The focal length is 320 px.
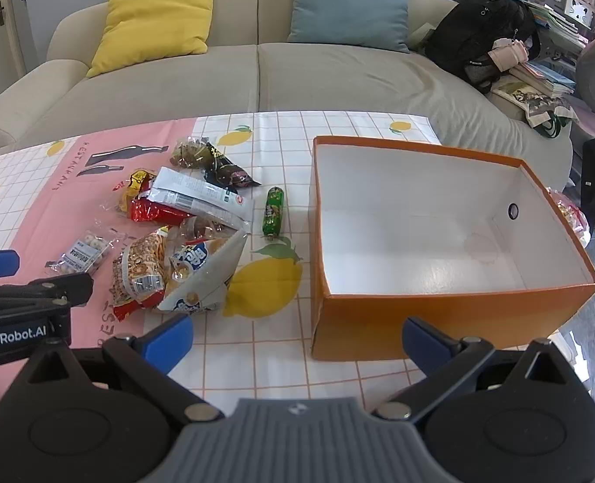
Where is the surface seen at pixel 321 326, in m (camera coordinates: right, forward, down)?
(0.018, 0.242, 0.065)

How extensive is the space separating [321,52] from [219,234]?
0.804m

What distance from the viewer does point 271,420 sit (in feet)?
0.174

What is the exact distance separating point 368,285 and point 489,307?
14.9 cm

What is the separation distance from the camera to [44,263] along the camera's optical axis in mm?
357

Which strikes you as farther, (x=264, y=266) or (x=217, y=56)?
(x=217, y=56)

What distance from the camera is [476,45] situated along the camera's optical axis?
813 mm

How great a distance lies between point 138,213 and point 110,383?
0.327m

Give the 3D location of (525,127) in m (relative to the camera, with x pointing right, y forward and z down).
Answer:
(0.674, 0.753, -0.338)

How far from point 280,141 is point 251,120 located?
0.349ft

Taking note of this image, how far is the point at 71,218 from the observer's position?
41.5 cm

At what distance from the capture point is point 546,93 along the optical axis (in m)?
0.729

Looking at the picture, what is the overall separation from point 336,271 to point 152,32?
103.0cm

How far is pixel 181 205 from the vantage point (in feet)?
1.225

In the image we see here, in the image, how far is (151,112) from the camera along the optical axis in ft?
2.161

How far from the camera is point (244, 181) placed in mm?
456

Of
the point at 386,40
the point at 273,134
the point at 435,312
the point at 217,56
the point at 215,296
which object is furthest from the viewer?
the point at 386,40

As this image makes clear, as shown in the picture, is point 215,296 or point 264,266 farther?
point 264,266

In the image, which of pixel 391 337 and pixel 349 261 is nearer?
pixel 391 337

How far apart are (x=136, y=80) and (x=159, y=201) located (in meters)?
0.658

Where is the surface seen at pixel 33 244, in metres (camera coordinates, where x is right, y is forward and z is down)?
(-0.404, 0.379, 0.004)

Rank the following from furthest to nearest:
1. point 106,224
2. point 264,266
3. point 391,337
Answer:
point 106,224
point 264,266
point 391,337

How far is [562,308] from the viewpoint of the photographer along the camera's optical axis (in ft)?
0.799
